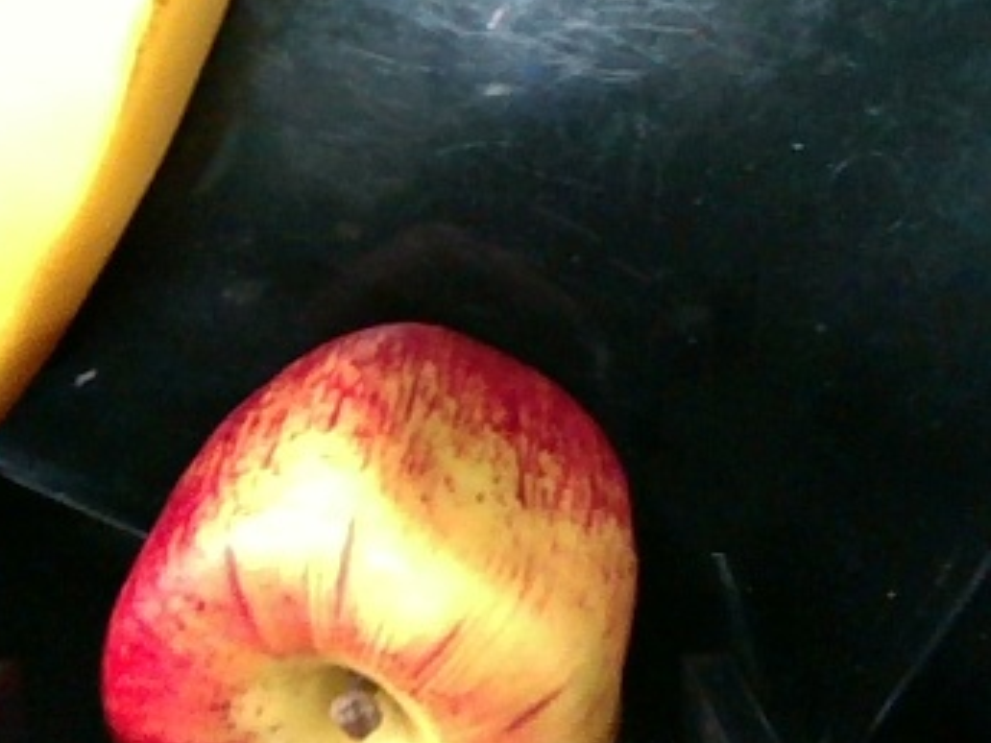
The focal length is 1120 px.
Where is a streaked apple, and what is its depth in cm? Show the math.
Location: (364, 669)
Edges: (163, 514), (613, 739)
Size in pixels = √((613 − 163)² + (739 − 514)²) = 503 px
Physical size ≈ 6.5 cm
Distance from the camera = focal length × physical size / size in pixels = 1120 × 6.5 / 503 = 14.5 cm
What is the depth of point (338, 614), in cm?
12.9
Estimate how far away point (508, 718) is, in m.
0.13
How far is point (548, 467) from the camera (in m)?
0.15
